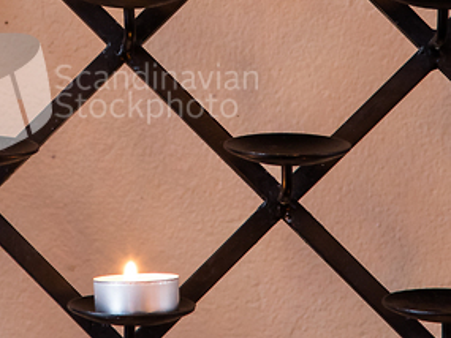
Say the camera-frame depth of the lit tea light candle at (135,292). around 76.7cm
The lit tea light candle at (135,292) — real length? around 3.8cm
